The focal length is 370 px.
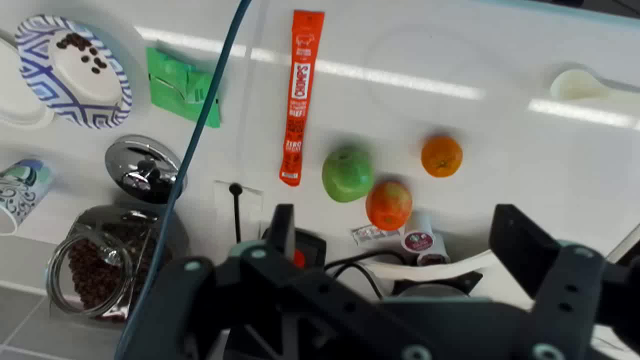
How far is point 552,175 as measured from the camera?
490 millimetres

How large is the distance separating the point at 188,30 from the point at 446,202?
0.419 m

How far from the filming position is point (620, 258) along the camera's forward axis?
55.9 centimetres

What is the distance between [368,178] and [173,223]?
37.6 centimetres

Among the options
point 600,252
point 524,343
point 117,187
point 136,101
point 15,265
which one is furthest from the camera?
point 15,265

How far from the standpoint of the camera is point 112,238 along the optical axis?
571 mm

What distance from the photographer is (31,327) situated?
2.289ft

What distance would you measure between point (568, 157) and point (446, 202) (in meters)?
0.163

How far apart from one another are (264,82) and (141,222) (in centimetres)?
33.4

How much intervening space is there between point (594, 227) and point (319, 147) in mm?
415

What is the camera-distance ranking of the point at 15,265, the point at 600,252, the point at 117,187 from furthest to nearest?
the point at 15,265, the point at 117,187, the point at 600,252

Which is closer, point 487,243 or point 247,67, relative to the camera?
point 247,67

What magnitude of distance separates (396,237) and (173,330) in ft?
1.815

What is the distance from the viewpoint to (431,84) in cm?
43.7

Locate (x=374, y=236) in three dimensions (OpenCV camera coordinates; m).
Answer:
(0.087, 0.093, 0.617)

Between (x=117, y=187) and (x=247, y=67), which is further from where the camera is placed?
(x=117, y=187)

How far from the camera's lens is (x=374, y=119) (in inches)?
18.85

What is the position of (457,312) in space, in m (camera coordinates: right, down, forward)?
(0.034, 0.033, 0.092)

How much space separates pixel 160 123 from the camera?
1.750 ft

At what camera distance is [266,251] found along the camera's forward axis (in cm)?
11.7

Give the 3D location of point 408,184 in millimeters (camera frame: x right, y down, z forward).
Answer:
(126, 4, 537)

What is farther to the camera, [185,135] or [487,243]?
[487,243]

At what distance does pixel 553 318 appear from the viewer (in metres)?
0.080
